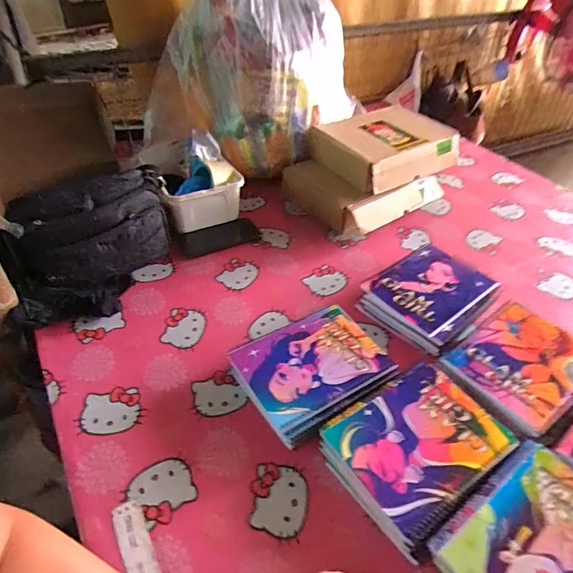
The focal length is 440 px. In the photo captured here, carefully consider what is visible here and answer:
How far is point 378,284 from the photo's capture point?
0.76 meters

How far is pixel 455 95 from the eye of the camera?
1546 mm

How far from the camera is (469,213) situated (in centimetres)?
103.2

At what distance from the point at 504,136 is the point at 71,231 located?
6.593 feet

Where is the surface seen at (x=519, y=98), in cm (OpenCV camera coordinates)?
(100.8, -81.3, 188.5)

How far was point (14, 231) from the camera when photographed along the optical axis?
62.5 centimetres

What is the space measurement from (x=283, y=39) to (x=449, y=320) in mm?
688

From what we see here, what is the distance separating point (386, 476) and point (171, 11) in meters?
1.17

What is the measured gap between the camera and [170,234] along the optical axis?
2.786ft

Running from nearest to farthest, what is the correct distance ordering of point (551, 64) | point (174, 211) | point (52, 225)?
point (52, 225) → point (174, 211) → point (551, 64)

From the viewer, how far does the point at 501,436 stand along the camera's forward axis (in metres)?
0.55

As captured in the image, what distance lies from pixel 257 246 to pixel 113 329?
1.059 ft

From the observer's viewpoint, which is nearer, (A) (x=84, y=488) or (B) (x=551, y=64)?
(A) (x=84, y=488)

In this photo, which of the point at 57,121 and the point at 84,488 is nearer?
the point at 84,488

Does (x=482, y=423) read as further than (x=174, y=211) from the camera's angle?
No

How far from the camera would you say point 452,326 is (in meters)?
0.69

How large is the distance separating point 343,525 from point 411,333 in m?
0.31

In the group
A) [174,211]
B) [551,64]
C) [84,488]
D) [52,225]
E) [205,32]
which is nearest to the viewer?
[84,488]

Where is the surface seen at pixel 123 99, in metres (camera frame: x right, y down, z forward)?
(-0.473, -0.542, 1.265)

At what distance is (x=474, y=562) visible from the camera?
1.454 ft

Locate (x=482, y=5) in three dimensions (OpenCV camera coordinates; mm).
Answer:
(727, -1041, 1616)

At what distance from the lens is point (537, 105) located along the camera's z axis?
77.84 inches

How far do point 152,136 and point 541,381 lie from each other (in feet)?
3.03
